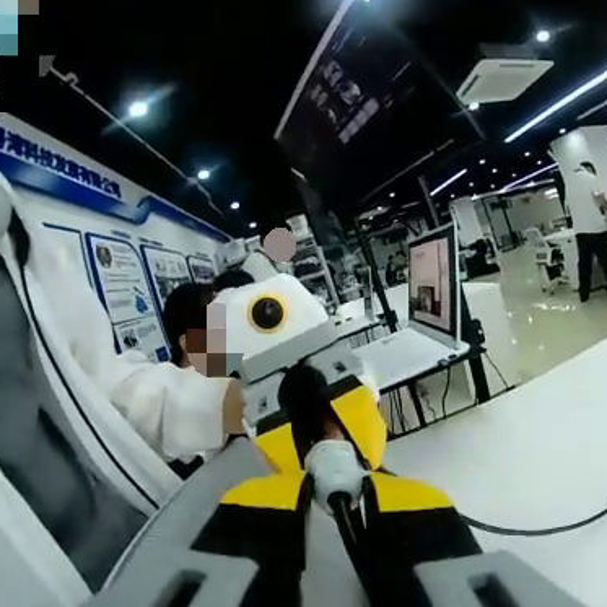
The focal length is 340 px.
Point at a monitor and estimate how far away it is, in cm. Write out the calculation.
Position in the image: (432, 251)
Edge pixels: (434, 230), (434, 337)
Size in pixels = 337 − 230 = 107 px
Real size ≈ 24.0 cm
Depth = focal length × real size / size in pixels = 340 × 24.0 / 107 = 76.3 cm
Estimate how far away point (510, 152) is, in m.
4.710
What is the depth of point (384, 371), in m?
0.694
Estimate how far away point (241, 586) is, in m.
0.049
